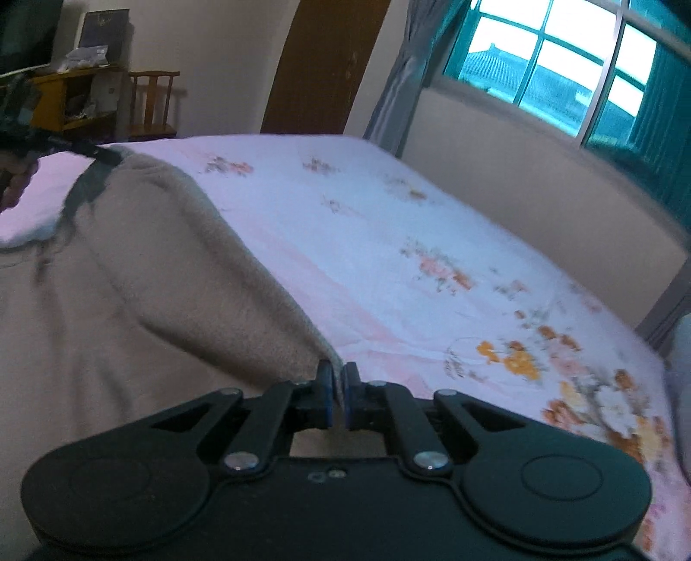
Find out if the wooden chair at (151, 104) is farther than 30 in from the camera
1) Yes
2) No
1)
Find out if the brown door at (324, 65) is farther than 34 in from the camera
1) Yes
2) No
1)
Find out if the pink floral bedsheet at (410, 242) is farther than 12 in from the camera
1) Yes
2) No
1)
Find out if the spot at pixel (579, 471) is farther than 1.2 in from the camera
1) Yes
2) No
1)
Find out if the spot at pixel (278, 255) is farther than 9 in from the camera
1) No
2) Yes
2)
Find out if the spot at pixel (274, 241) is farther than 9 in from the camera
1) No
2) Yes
2)
